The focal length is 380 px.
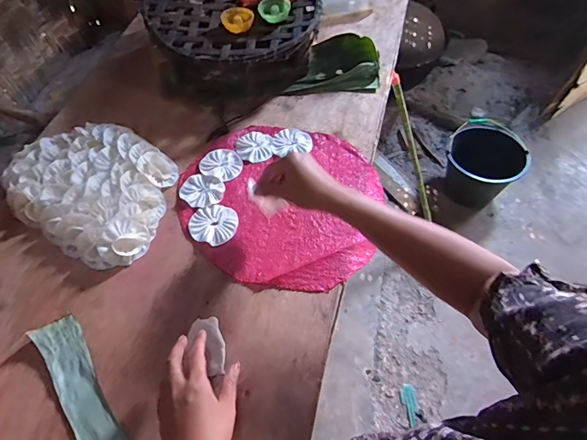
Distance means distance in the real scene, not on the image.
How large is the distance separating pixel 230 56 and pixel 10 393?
63.1 cm

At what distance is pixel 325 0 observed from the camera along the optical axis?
997 mm

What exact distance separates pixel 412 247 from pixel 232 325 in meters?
0.281

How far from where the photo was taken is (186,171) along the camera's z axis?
71.1cm

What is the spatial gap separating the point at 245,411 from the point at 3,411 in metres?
0.324

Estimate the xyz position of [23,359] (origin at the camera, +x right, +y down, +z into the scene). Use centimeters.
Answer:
(-38.3, 19.8, 54.1)

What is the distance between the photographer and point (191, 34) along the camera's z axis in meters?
0.743

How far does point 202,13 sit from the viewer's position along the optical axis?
0.782 metres

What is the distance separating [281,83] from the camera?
2.703ft

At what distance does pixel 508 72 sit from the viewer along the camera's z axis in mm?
2138

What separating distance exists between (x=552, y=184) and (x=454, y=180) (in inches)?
19.03

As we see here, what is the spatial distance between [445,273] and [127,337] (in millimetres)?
450

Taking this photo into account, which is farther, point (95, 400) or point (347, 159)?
point (347, 159)

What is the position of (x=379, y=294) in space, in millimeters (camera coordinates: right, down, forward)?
(346, 303, 1563)

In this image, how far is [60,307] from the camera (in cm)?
58.1

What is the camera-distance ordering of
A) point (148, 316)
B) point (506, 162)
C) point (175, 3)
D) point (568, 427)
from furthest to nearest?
1. point (506, 162)
2. point (175, 3)
3. point (148, 316)
4. point (568, 427)

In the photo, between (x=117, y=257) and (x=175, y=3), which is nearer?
(x=117, y=257)

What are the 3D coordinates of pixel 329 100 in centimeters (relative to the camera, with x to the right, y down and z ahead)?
(7.6, -25.5, 81.6)

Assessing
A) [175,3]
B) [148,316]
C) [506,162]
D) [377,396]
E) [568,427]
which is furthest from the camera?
[506,162]

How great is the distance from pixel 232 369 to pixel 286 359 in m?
0.093

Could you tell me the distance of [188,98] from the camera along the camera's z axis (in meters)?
0.817

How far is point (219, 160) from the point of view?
0.728m

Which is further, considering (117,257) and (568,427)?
(117,257)
